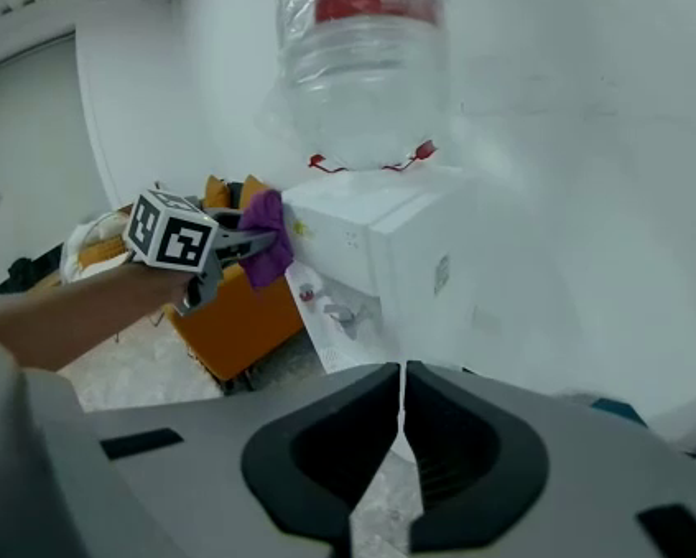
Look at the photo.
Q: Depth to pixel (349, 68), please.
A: 25.5 cm.
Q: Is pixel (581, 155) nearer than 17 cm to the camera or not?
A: Nope.
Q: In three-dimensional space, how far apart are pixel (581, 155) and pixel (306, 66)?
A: 48.3 cm.
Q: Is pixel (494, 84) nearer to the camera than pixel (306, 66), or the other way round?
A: Pixel (306, 66).
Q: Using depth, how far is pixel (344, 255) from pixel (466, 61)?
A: 45.7 cm.
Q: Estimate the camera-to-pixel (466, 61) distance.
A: 34.2 cm.
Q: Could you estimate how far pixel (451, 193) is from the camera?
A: 33.5 cm.
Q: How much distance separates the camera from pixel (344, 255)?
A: 33.9 cm.
